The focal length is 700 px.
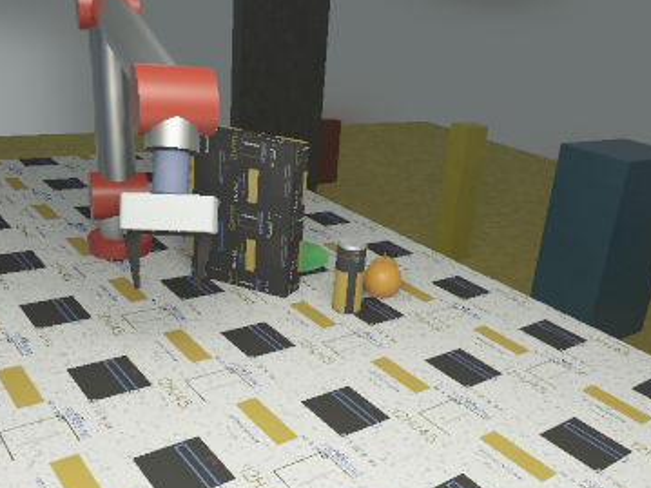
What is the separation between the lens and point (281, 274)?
4.287 ft

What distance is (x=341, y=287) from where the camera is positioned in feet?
4.104

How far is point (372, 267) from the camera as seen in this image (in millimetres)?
1328

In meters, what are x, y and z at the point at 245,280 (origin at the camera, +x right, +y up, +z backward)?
(-0.149, -0.070, -1.345)

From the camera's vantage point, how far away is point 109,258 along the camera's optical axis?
142.6 cm

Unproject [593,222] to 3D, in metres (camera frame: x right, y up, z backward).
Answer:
(1.017, 0.083, -2.554)

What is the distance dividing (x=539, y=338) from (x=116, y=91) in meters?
0.918

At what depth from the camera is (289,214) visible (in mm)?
1263

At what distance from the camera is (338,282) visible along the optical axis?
1254 millimetres

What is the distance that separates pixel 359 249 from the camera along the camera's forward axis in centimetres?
122.6

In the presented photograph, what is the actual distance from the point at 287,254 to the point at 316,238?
1.194ft

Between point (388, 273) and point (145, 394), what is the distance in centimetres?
51.6

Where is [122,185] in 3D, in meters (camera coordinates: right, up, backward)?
(-0.390, 0.111, -1.407)

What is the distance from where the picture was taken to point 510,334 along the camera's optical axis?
4.069ft

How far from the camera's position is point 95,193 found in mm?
1386
